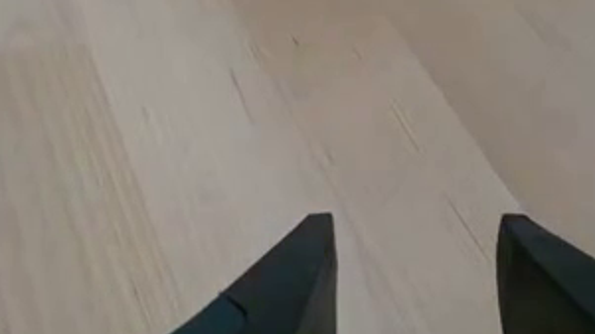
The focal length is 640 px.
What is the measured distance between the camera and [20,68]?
0.20 m

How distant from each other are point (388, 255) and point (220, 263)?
43 mm

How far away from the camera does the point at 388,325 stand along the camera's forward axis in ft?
0.52

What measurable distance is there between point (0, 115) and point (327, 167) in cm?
9.2

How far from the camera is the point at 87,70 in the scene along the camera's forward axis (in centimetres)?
19.7

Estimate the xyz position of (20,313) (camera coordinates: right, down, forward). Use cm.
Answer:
(-6.4, 3.4, 15.7)

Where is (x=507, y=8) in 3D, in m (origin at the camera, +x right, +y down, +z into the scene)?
(0.076, -0.057, 0.224)

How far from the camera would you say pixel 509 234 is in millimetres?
102

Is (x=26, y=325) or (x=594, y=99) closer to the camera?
(x=26, y=325)

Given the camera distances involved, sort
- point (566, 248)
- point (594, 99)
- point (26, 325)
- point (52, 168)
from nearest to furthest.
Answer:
point (566, 248) → point (26, 325) → point (52, 168) → point (594, 99)

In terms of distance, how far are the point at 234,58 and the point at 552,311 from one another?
0.465 feet

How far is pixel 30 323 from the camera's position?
6.12 inches

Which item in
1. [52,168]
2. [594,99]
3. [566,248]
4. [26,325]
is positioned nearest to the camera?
[566,248]

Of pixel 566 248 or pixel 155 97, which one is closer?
pixel 566 248

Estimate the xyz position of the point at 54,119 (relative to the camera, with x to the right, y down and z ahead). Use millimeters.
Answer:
(-68, -14, 187)

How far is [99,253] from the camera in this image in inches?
6.52

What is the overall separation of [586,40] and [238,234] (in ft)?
0.46

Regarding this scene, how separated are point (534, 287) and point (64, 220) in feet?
0.40

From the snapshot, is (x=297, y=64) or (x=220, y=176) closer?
(x=220, y=176)

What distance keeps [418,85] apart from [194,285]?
0.304ft

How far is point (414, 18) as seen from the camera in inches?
8.59

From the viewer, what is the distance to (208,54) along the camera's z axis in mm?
204

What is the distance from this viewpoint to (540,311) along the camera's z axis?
0.287ft
